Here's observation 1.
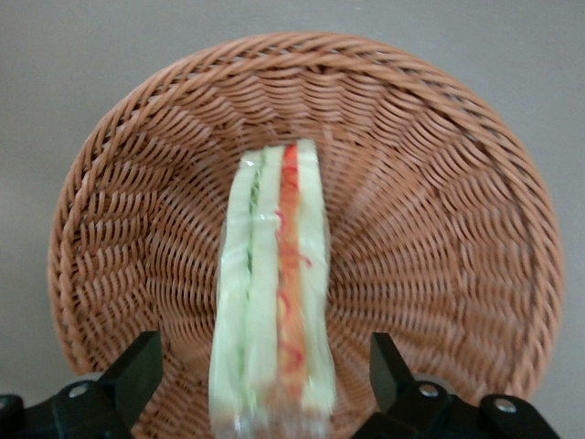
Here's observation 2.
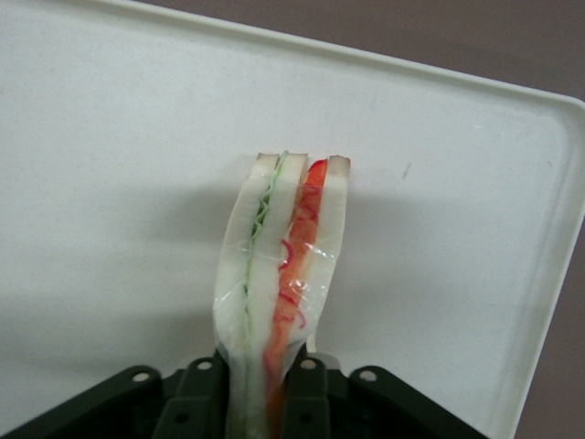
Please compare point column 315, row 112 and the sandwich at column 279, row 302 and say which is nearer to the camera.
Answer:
sandwich at column 279, row 302
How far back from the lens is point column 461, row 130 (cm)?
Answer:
20.2
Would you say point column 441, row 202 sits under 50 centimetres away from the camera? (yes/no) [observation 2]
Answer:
Yes
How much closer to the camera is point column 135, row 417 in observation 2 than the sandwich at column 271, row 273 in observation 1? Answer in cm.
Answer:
5.3
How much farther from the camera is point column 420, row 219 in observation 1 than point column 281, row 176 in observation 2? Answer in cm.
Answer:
8.5
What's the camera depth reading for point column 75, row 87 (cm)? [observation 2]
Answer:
17.0
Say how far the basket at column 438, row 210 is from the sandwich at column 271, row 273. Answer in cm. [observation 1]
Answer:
12.8
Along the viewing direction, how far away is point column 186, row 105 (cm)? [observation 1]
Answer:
19.3
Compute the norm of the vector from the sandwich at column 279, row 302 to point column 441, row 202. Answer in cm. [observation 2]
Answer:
13.2
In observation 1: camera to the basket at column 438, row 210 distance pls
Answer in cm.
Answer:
22.6
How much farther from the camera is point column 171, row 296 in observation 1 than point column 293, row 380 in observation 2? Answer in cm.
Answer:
14.4
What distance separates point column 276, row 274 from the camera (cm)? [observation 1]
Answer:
15.5
